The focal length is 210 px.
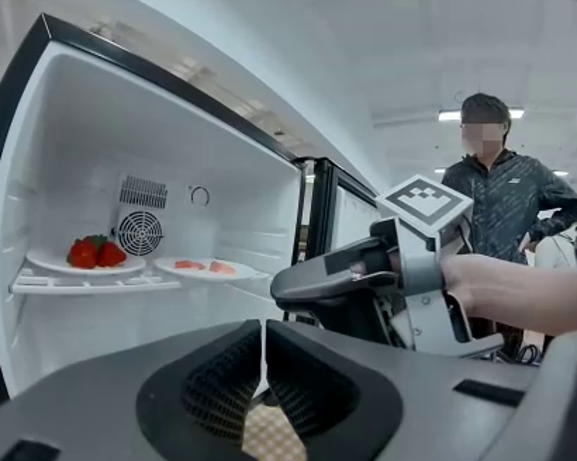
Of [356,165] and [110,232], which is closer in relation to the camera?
[110,232]

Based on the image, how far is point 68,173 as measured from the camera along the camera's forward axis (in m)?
0.21

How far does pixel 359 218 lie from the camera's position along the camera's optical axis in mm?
496

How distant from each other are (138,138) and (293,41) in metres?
2.16

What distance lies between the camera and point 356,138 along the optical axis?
120.95 inches

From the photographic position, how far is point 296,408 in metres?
0.08

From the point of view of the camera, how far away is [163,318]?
0.38 m

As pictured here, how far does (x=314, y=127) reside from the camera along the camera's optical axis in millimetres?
2020

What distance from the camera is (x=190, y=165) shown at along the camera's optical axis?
35.4 centimetres

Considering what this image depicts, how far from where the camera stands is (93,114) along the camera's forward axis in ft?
0.51

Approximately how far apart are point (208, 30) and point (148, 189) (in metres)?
1.29

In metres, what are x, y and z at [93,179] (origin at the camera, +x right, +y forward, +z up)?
(-0.309, 0.250, 0.078)

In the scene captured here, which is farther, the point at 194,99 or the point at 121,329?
the point at 121,329

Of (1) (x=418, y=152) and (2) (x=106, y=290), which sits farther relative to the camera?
(1) (x=418, y=152)

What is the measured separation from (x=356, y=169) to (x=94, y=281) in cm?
340.0

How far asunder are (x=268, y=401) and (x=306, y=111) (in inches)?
82.55

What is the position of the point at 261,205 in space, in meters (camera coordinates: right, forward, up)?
(-0.053, 0.409, 0.048)

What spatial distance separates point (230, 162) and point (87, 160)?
0.774ft

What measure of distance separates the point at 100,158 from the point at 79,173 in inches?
1.69

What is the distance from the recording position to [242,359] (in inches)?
3.52

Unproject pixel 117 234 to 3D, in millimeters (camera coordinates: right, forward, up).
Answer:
(-286, 291, -10)

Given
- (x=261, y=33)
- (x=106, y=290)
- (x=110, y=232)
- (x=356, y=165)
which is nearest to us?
(x=106, y=290)

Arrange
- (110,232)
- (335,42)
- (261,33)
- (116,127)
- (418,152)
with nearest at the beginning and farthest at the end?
(116,127) → (110,232) → (261,33) → (335,42) → (418,152)
